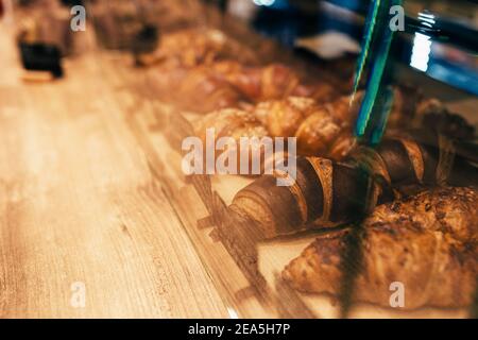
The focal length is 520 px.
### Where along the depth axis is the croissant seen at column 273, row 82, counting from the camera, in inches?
It's roughly 23.1 inches from the lens.

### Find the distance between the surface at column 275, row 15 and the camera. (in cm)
Maybe 77.0 centimetres.

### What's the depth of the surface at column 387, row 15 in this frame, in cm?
About 43.7 centimetres.

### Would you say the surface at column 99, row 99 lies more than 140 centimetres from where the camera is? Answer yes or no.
no

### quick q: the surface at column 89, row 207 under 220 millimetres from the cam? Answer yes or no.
no

